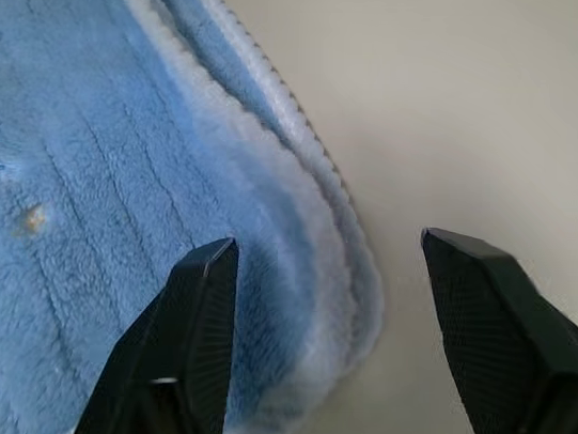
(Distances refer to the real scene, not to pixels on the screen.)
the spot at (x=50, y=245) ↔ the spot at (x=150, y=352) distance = 5.4 cm.
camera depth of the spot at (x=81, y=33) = 13.3 cm.
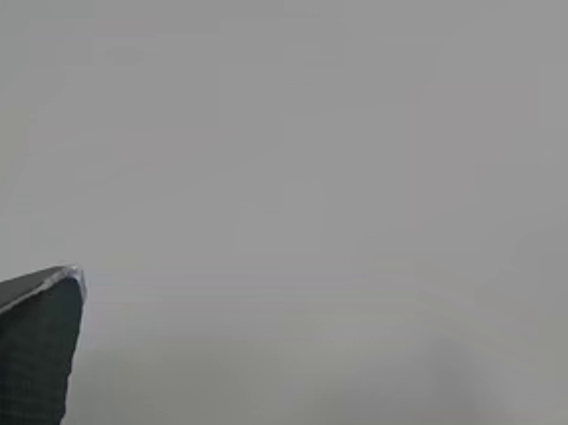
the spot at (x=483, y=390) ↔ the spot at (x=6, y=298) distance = 9.9 cm.
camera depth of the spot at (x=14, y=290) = 8.6 cm.
